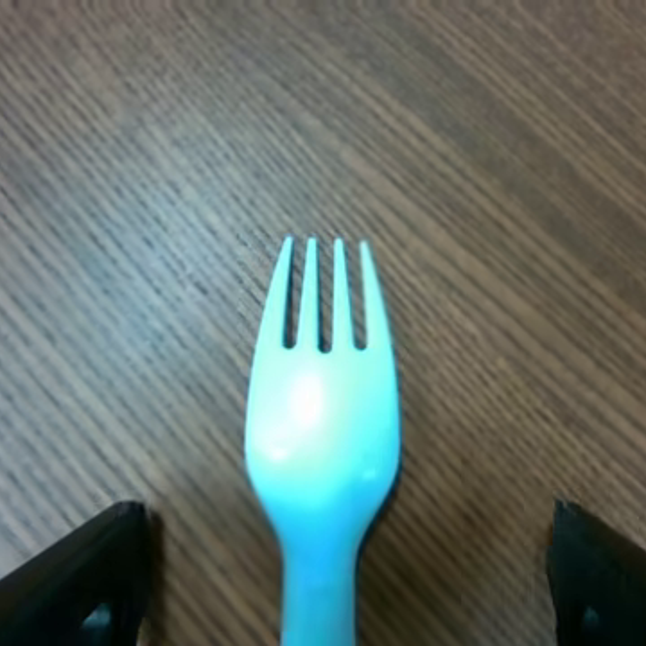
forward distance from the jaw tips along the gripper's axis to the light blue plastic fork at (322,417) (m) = 0.013
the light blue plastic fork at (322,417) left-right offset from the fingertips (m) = 0.005 to the left
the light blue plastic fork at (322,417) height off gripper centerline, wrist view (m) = 0.014 up
